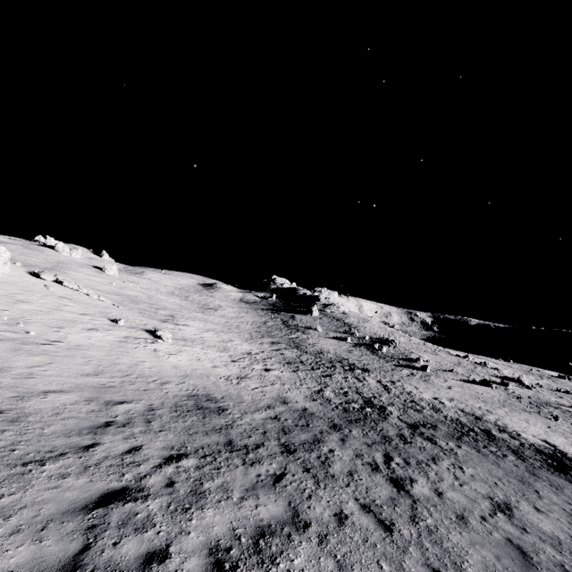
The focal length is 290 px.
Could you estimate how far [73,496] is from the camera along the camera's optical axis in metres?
5.70

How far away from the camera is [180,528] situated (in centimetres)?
541

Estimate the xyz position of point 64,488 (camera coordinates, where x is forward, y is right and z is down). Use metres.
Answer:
(5.88, -4.55, 4.16)

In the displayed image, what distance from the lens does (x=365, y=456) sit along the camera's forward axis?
11.0m

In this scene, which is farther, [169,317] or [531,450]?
[169,317]

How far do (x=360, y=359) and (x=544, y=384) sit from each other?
125 feet

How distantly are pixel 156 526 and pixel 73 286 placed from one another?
27.4 metres

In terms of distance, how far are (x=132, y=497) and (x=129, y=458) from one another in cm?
175

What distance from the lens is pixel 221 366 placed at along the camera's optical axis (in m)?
22.4

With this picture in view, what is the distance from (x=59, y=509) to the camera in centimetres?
527

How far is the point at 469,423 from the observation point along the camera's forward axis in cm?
1959

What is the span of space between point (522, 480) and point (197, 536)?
1274cm

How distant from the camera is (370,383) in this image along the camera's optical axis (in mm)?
26969

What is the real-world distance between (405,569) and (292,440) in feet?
20.9

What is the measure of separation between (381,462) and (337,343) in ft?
146

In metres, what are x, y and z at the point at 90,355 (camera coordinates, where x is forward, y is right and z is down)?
(16.05, -10.96, 3.89)

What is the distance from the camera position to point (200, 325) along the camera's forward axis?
41.7 metres

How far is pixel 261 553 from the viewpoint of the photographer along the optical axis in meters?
5.14

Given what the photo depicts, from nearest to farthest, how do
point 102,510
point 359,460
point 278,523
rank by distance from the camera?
point 102,510 < point 278,523 < point 359,460

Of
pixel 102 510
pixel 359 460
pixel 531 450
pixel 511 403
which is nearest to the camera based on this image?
pixel 102 510

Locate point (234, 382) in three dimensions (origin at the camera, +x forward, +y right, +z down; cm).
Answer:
(1906, -343, 646)

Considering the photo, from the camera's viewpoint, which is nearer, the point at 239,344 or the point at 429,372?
the point at 239,344

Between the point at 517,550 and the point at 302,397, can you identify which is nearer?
the point at 517,550
